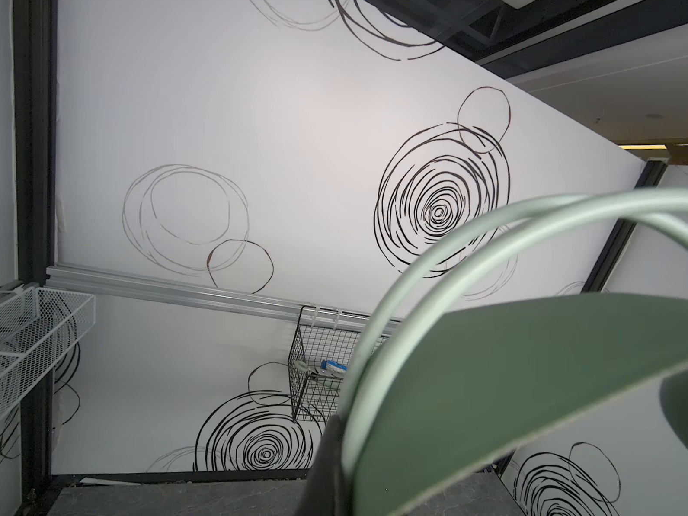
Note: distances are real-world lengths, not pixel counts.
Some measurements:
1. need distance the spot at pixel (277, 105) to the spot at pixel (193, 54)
roughly 13.7 cm
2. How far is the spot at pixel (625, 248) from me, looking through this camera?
roughly 75.3 cm
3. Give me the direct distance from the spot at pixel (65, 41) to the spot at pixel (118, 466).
roughly 74.9 cm
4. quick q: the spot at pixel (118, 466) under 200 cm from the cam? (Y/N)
Y
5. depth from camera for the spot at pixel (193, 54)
roughly 45.5 cm
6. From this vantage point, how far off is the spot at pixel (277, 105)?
roughly 50.0 cm
